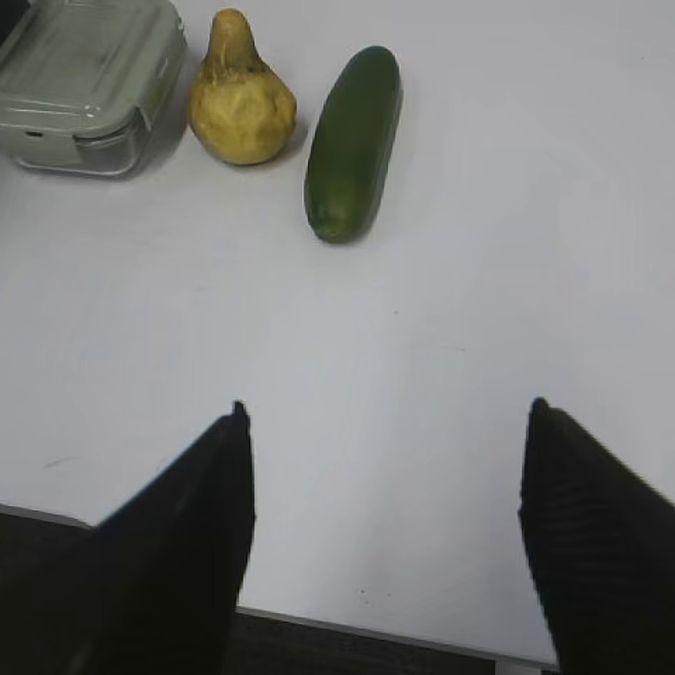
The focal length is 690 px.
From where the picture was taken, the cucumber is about 426 mm away.
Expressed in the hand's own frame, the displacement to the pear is 82 mm left, 18 mm up and 334 mm forward.
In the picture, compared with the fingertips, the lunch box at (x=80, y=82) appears higher.
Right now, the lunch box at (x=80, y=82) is 379 mm from the gripper tips.
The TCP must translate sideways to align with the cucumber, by 15 mm left.
